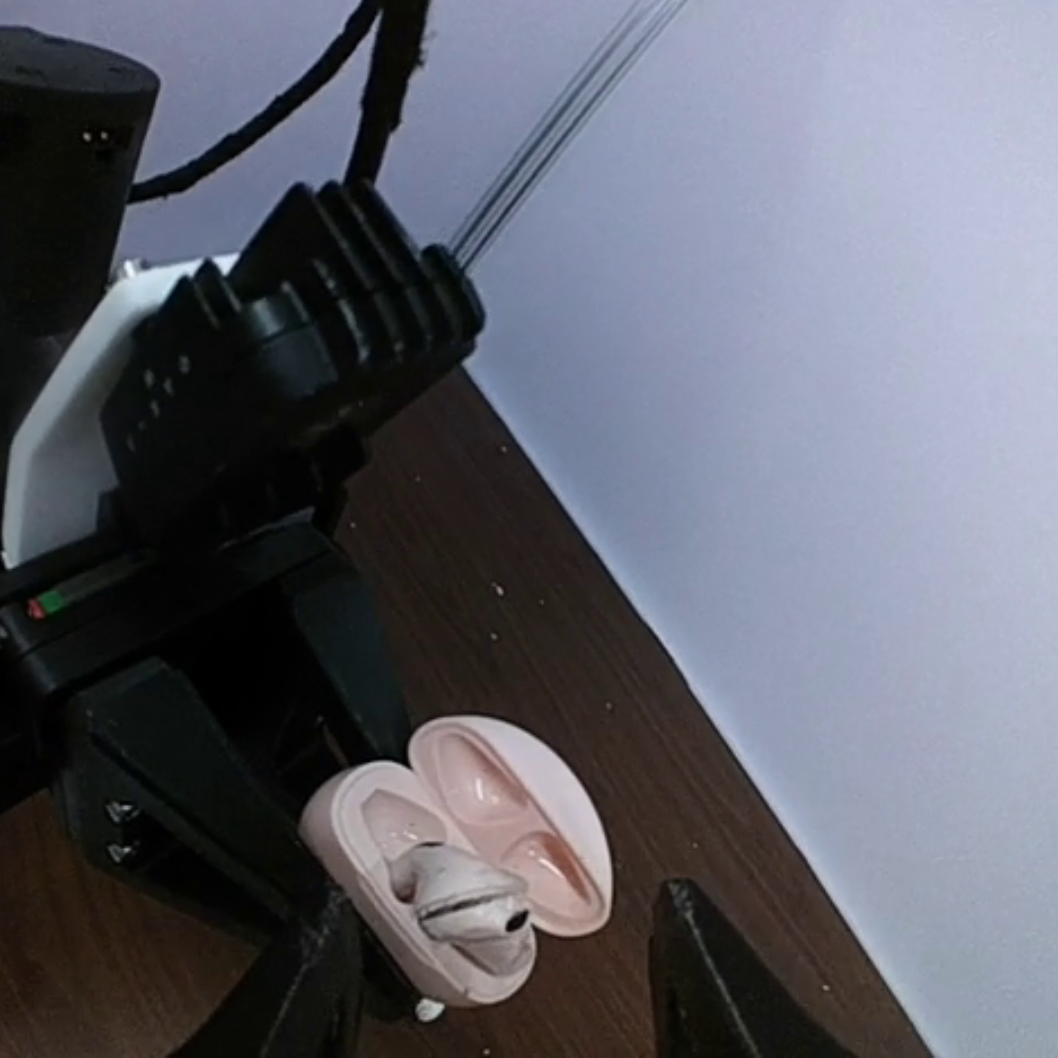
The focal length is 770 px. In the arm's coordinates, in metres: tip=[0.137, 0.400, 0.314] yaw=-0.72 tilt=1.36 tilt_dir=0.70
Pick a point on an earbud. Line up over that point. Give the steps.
Earbud: pixel (472, 894)
Where the gripper would land: (418, 963)
Gap right in the picture: about 0.001 m
Gap up in the picture: about 0.008 m
Picture right, in the arm's axes = (cos(yaw), sin(yaw)) = (cos(-0.72), sin(-0.72)) = (0.752, -0.659)
Picture up, in the arm's axes = (-sin(yaw), cos(yaw)) = (0.659, 0.752)
Move = gap right * picture right + gap up * picture up = 0.001 * (0.752, -0.659) + 0.008 * (0.659, 0.752) = (0.006, 0.005) m
New position = tip + move = (0.137, 0.400) + (0.006, 0.005) = (0.143, 0.405) m
Distance to move = sqrt(0.006^2 + 0.005^2) = 0.008 m
Lined up already (within 0.02 m)? 0.008 < 0.02, so yes
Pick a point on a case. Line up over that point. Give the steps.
Case: pixel (517, 820)
Where the gripper would land: (418, 963)
Gap right in the picture: about 0.013 m
Gap up in the picture: about 0.026 m
Picture right, in the arm's axes = (cos(yaw), sin(yaw)) = (cos(-0.72), sin(-0.72)) = (0.752, -0.659)
Picture up, in the arm's axes = (-sin(yaw), cos(yaw)) = (0.659, 0.752)
Move = gap right * picture right + gap up * picture up = 0.013 * (0.752, -0.659) + 0.026 * (0.659, 0.752) = (0.027, 0.011) m
New position = tip + move = (0.137, 0.400) + (0.027, 0.011) = (0.164, 0.411) m
Distance to move = sqrt(0.027^2 + 0.011^2) = 0.029 m
Lined up already (within 0.02 m)? 0.029 >= 0.02, so no
